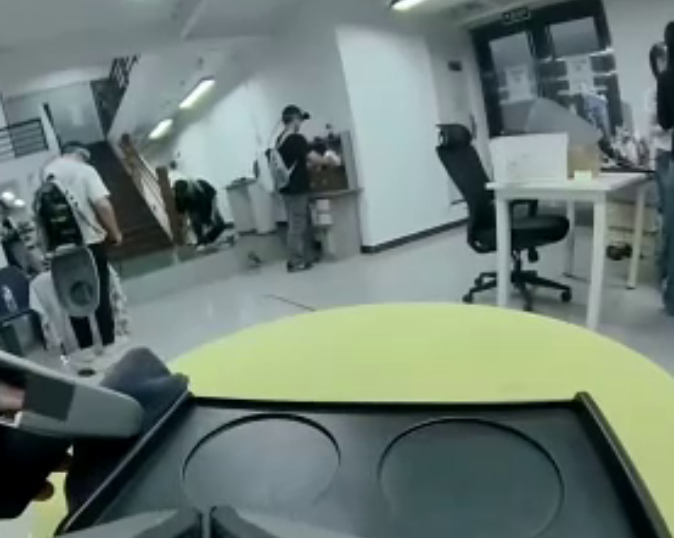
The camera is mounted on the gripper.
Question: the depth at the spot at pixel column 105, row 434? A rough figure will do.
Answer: 15 centimeters

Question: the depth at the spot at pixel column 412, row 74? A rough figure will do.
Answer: 445 centimeters

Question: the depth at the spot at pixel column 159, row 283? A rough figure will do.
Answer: 391 centimeters

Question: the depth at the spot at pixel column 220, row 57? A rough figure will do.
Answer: 464 centimeters

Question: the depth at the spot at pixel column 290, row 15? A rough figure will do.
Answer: 394 centimeters

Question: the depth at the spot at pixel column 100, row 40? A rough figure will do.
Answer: 299 centimeters

